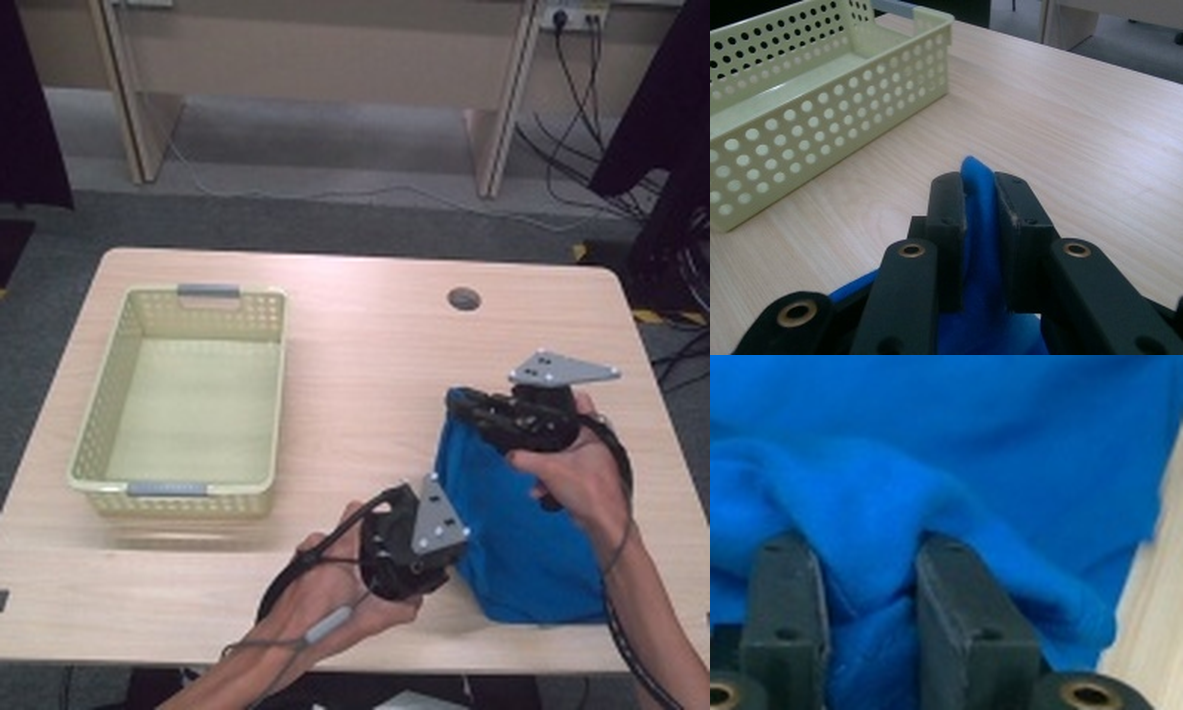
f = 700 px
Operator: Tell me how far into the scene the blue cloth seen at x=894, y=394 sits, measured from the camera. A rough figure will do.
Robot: 26 centimetres.
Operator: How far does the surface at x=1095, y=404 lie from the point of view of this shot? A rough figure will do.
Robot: 27 centimetres.
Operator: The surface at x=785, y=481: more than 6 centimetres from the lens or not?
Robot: Yep.
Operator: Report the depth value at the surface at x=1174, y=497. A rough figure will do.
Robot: 25 centimetres.
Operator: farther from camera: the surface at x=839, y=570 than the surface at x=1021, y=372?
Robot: Nope.
